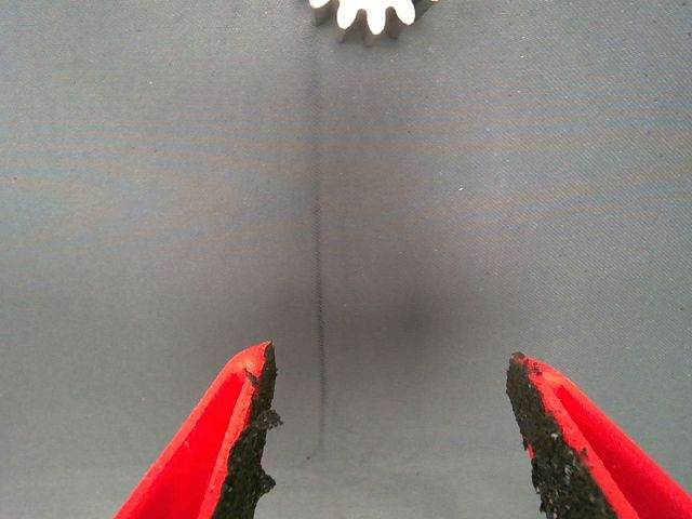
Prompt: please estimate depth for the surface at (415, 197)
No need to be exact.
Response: 18 centimetres.

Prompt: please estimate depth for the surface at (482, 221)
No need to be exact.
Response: 19 centimetres.

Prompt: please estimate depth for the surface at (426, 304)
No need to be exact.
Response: 20 centimetres.

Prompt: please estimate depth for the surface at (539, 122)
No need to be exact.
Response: 17 centimetres.

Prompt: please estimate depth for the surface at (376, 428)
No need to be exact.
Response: 22 centimetres.

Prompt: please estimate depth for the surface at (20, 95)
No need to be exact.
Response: 16 centimetres.

